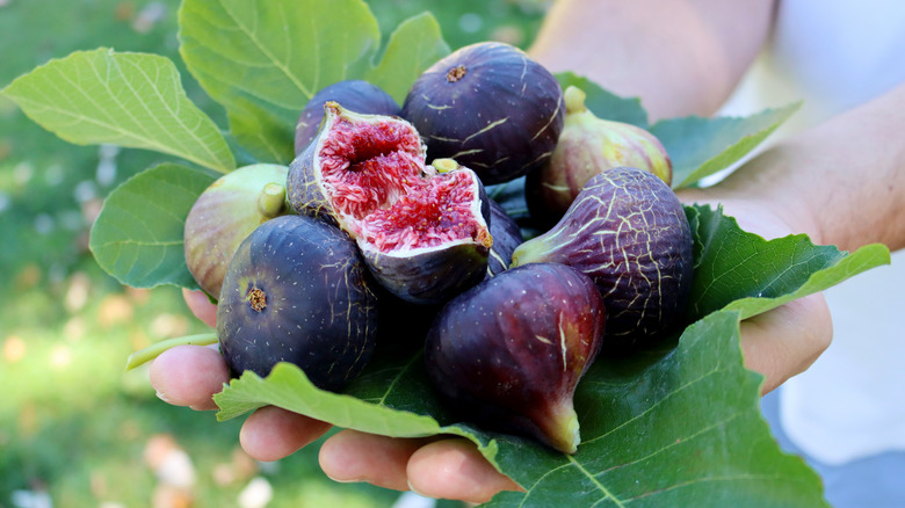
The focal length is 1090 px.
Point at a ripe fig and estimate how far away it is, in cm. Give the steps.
Location: (395, 204)
Edge pixels: (318, 135), (480, 278)
Span in the image = √((480 - 318)² + (278 - 135)²) = 216 px
Actual span ≈ 6.5 cm
Distance = focal length × actual span / span in the image = 1090 × 6.5 / 216 = 32.8 cm
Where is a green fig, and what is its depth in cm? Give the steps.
Location: (591, 157)
Edge pixels: (526, 186), (648, 131)
Span in the image = √((648 - 526)² + (186 - 131)²) = 134 px
Actual span ≈ 4.5 cm
Distance = focal length × actual span / span in the image = 1090 × 4.5 / 134 = 36.6 cm
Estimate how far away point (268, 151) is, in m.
0.411
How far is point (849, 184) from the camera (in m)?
0.443
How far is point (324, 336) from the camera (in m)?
0.301
